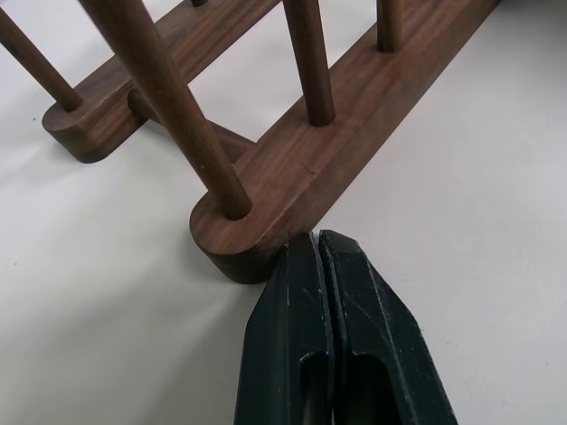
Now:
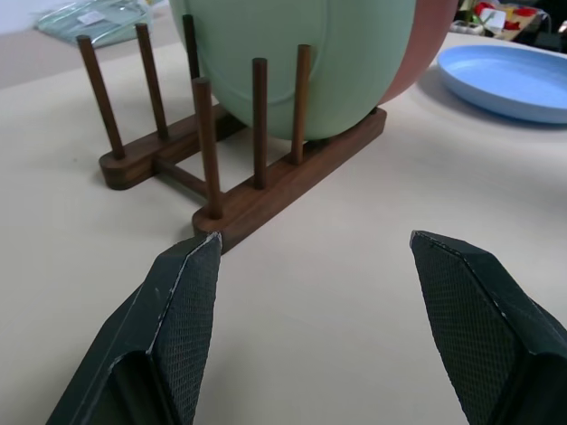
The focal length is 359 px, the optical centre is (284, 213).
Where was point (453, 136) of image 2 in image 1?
out of view
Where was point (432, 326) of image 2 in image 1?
on the gripper
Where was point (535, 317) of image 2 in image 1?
on the gripper
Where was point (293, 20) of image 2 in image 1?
out of view
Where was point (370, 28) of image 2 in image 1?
out of view
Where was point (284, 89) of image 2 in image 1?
out of view
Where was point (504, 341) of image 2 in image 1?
on the gripper
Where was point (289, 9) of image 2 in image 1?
out of view
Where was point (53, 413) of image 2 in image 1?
on the gripper
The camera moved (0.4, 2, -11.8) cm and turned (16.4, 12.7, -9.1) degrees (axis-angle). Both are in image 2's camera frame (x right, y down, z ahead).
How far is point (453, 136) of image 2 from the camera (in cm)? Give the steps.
Match in image 1: out of view, so can't triangulate
Estimated depth ≈ 33.5 cm
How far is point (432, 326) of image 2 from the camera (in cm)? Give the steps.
Match in image 1: it moves with the camera, so can't triangulate
Estimated depth ≈ 9.4 cm
